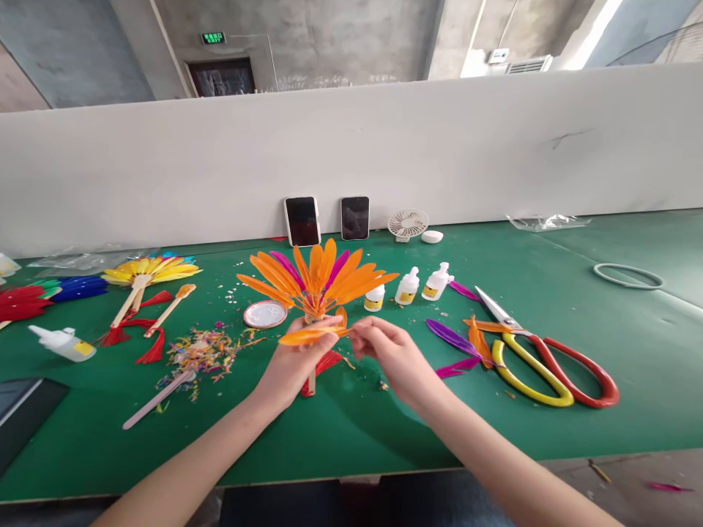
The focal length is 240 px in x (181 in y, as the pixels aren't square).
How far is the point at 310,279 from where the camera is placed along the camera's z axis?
281 millimetres

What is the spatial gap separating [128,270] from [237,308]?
1.035 feet

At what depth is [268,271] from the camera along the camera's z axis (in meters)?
0.26

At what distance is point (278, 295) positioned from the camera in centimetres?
27.1

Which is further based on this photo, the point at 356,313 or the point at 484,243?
the point at 484,243

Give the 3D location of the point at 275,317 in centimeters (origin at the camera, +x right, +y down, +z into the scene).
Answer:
(-13.1, 12.4, 39.2)

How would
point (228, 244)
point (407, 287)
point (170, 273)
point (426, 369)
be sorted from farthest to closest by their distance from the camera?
point (228, 244)
point (170, 273)
point (407, 287)
point (426, 369)

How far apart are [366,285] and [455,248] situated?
44.2cm

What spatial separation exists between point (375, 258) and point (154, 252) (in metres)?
0.60

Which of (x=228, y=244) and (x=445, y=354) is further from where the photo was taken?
(x=228, y=244)

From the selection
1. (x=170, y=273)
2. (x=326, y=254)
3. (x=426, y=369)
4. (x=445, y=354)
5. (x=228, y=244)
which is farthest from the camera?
(x=228, y=244)

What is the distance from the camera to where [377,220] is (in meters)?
0.73

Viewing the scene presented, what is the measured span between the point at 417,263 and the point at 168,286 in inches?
22.16

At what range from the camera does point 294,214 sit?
81.3 cm

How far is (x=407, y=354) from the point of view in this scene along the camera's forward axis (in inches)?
9.46

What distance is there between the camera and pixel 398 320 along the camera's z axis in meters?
0.41

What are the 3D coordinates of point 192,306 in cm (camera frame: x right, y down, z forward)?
(-30.8, 11.2, 41.2)

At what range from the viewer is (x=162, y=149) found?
0.51 metres

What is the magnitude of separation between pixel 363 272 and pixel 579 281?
49.0 cm

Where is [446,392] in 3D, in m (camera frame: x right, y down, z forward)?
(0.081, 0.150, 0.221)

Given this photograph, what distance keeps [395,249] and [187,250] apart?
0.57 meters

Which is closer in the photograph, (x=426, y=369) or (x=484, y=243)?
(x=426, y=369)

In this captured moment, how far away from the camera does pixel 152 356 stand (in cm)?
31.0
